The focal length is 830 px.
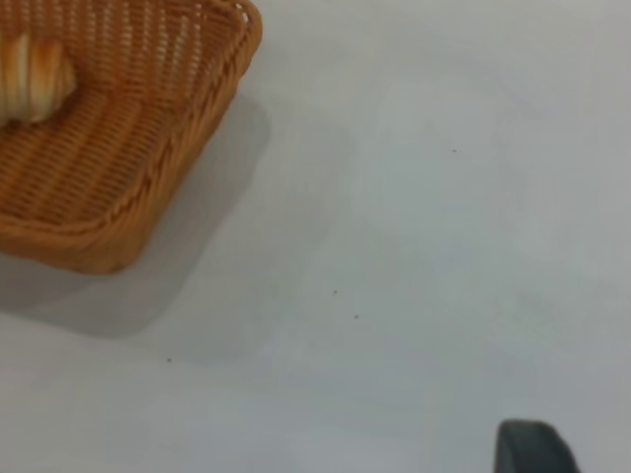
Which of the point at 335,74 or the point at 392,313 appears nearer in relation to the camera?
the point at 392,313

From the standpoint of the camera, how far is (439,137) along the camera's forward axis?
545 millimetres

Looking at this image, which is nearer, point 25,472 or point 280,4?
point 25,472

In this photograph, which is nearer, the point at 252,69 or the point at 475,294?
the point at 475,294

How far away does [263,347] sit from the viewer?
457 mm

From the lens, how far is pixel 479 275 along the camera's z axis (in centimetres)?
48.8

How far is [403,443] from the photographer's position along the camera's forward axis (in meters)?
0.429

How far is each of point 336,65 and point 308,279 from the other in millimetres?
172

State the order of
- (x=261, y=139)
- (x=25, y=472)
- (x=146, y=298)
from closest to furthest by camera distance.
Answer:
(x=25, y=472) < (x=146, y=298) < (x=261, y=139)

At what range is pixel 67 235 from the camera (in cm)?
39.3

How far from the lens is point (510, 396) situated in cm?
44.7

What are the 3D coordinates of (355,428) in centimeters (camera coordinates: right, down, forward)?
(2.1, 10.2, 43.3)

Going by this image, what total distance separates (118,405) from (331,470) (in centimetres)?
11.7

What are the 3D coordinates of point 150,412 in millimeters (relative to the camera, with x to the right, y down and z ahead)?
(-88, 93, 434)

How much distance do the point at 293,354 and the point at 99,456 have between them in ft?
0.376

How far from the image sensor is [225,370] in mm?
449

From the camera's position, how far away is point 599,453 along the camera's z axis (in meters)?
0.431

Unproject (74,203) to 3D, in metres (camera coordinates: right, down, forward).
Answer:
(-0.142, -0.020, 0.488)

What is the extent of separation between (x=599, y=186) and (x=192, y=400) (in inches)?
11.23

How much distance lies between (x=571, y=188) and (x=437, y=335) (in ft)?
0.458

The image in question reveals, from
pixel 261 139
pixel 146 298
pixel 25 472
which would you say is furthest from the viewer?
pixel 261 139

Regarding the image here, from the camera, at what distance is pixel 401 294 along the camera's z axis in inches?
18.86

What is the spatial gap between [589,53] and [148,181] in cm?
33.9
